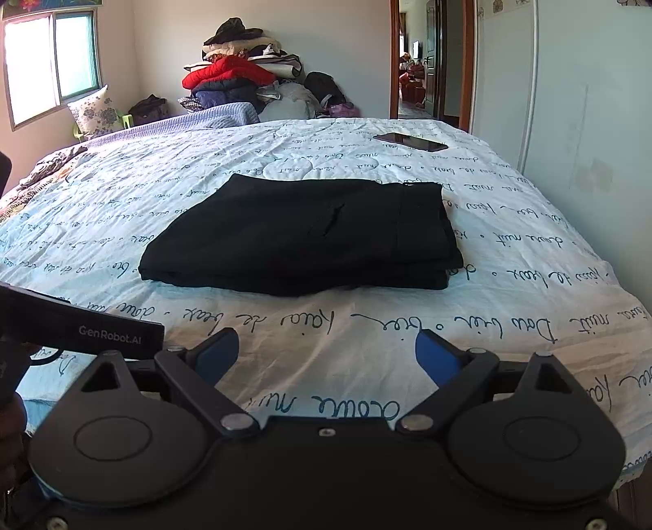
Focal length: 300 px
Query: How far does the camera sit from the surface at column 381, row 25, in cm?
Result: roughly 196.1 centimetres
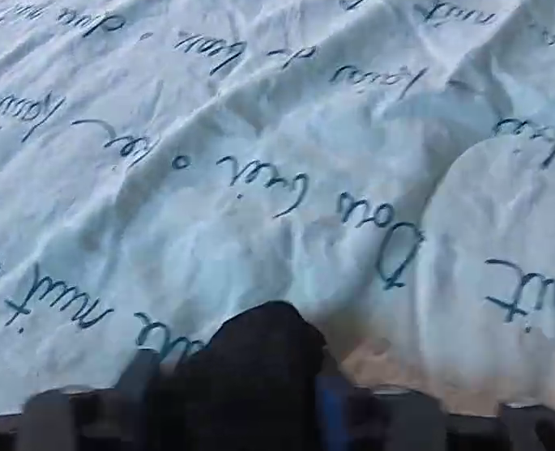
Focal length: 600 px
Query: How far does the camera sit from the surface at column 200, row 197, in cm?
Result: roughly 19.6 centimetres
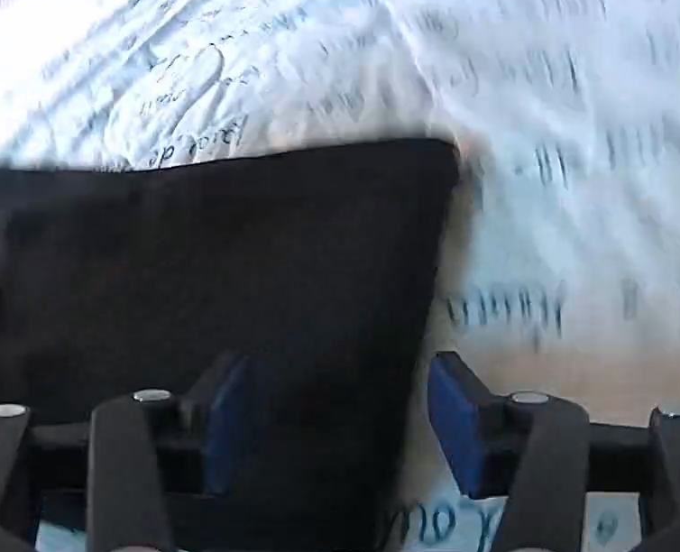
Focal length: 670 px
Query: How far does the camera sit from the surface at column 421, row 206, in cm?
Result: roughly 21.8 centimetres
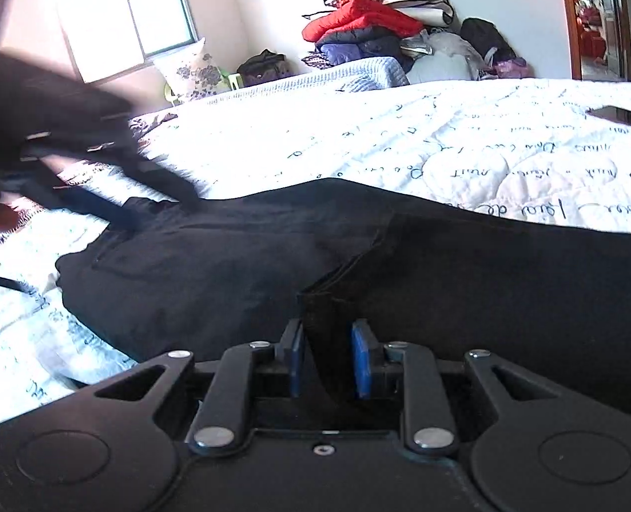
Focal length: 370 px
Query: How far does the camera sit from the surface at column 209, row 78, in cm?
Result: roughly 237.9 centimetres
